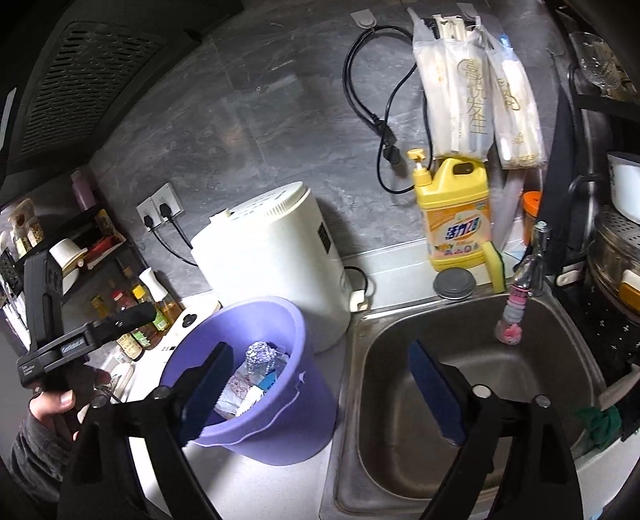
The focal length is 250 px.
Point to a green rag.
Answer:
(601,419)

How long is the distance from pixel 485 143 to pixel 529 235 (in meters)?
0.229

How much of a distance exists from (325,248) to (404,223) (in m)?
0.214

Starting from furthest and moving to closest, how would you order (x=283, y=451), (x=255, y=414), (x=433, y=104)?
(x=433, y=104), (x=283, y=451), (x=255, y=414)

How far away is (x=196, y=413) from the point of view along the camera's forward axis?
0.238 feet

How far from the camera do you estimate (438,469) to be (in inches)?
11.03

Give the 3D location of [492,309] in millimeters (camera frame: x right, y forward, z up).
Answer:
(312, 366, -64)

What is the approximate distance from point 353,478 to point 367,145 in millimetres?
531

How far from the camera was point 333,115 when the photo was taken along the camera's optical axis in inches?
15.67

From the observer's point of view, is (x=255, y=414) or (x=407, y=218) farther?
(x=407, y=218)

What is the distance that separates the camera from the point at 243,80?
0.369m

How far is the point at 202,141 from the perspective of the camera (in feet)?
1.482

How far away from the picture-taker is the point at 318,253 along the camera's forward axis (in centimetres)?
36.5

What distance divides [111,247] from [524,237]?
3.705 feet

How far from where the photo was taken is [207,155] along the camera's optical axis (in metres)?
0.471

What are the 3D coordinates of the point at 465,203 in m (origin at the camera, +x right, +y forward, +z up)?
(0.256, 0.369, 0.123)

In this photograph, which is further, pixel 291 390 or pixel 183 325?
pixel 183 325

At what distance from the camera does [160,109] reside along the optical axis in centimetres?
40.6

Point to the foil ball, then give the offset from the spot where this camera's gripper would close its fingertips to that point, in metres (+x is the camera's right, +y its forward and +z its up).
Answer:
(261, 353), offset (-0.082, 0.190, -0.073)
